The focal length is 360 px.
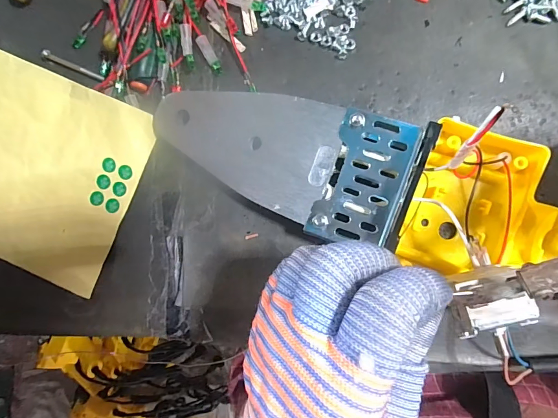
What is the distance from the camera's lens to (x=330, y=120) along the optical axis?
0.697 ft

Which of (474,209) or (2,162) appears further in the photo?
(2,162)

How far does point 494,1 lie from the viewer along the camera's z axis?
0.23 metres

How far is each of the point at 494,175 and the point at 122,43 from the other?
243mm

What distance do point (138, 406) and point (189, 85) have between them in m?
0.94

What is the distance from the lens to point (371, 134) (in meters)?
0.21

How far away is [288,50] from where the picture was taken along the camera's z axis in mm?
239

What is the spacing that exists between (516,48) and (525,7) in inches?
0.96

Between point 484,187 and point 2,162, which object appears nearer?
point 484,187

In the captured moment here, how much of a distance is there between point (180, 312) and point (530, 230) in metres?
0.22

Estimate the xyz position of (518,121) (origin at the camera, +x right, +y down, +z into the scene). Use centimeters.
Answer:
(14.8, -5.4, 22.5)

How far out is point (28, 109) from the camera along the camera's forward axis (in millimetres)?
245

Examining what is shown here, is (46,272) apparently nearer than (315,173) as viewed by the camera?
No

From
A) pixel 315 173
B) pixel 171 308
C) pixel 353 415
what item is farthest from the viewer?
pixel 171 308

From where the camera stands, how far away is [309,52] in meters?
0.24

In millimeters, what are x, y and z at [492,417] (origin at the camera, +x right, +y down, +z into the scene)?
(139, 136, 237)

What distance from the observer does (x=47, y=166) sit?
0.25m

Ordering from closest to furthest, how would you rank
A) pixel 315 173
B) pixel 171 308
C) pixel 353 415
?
pixel 353 415 < pixel 315 173 < pixel 171 308

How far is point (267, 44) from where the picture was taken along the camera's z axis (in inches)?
9.43

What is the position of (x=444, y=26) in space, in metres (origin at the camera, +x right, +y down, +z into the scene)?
(0.105, -0.116, 0.232)

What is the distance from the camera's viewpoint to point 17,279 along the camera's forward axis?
247mm

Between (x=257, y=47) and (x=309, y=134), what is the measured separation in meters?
0.07

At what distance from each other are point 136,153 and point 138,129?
0.02m
